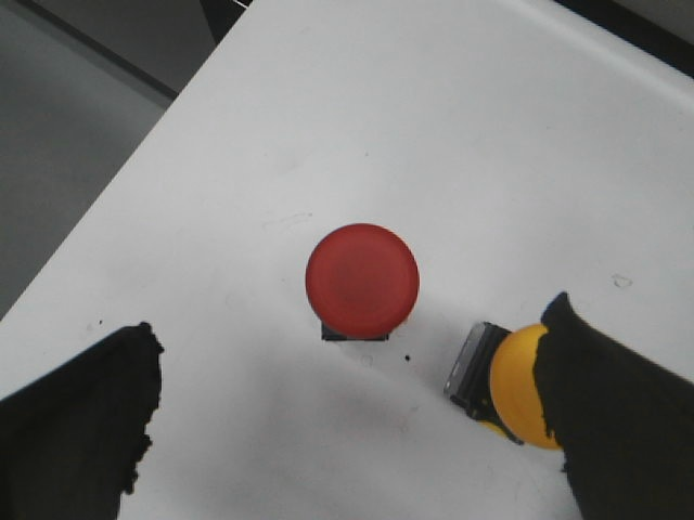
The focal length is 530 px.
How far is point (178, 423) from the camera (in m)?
0.23
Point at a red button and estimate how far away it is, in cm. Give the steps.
Pixel: (362, 275)
Edges: (362, 224), (362, 338)
Size in pixels = 338 − 224 = 114 px
Real size ≈ 3.8 cm
Depth = focal length × real size ÷ size in pixels = 530 × 3.8 ÷ 114 = 17.7 cm
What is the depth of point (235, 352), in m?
0.24
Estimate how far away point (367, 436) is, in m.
0.23
